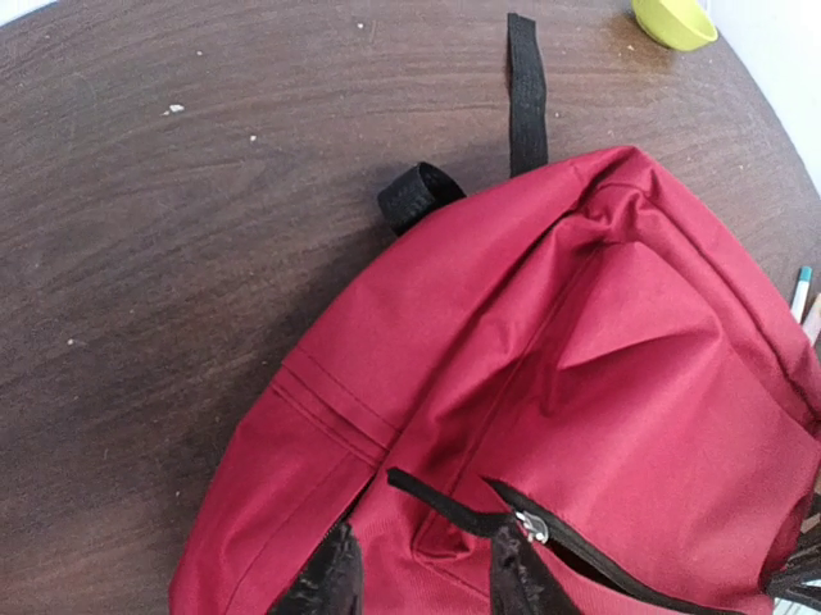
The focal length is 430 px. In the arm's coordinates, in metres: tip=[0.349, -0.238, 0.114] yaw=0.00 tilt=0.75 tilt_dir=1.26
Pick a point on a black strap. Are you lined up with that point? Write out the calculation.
Black strap: pixel (529, 89)
Where the gripper would land if lowered straight down: (377, 505)
Error right in the picture: about 0.102 m
Error up in the picture: about 0.264 m
Picture right, in the arm's axes = (cos(yaw), sin(yaw)) = (cos(0.00), sin(0.00)) = (1.000, 0.000)
Picture up, in the arm's axes = (-sin(yaw), cos(yaw)) = (0.000, 1.000)
Move = error right * picture right + error up * picture up = 0.102 * (1.000, 0.000) + 0.264 * (0.000, 1.000) = (0.102, 0.264) m
Goal = tip + move = (0.349, -0.238) + (0.102, 0.264) = (0.451, 0.026) m
Distance to move = sqrt(0.102^2 + 0.264^2) = 0.283 m
Lined up (within 0.02 m)? 0.283 >= 0.02, so no
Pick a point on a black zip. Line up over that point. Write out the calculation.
Black zip: pixel (559, 532)
Where the gripper would land if lowered straight down: (377, 505)
Error right in the picture: about 0.055 m
Error up in the picture: about -0.008 m
Picture right, in the arm's axes = (cos(yaw), sin(yaw)) = (cos(0.00), sin(0.00)) = (1.000, 0.000)
Picture up, in the arm's axes = (-sin(yaw), cos(yaw)) = (0.000, 1.000)
Move = error right * picture right + error up * picture up = 0.055 * (1.000, 0.000) + (-0.008) * (0.000, 1.000) = (0.055, -0.008) m
Goal = tip + move = (0.349, -0.238) + (0.055, -0.008) = (0.404, -0.246) m
Distance to move = sqrt(0.055^2 + (-0.008)^2) = 0.056 m
Lined up before moving (within 0.02 m)? 0.056 >= 0.02, so no
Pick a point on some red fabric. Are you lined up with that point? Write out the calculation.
Red fabric: pixel (568, 338)
Where the gripper would land if lowered straight down: (377, 505)
Error right in the picture: about 0.084 m
Error up in the picture: about 0.070 m
Picture right, in the arm's axes = (cos(yaw), sin(yaw)) = (cos(0.00), sin(0.00)) = (1.000, 0.000)
Picture up, in the arm's axes = (-sin(yaw), cos(yaw)) = (0.000, 1.000)
Move = error right * picture right + error up * picture up = 0.084 * (1.000, 0.000) + 0.070 * (0.000, 1.000) = (0.084, 0.070) m
Goal = tip + move = (0.349, -0.238) + (0.084, 0.070) = (0.433, -0.168) m
Distance to move = sqrt(0.084^2 + 0.070^2) = 0.109 m
Lined up (within 0.02 m)? 0.109 >= 0.02, so no
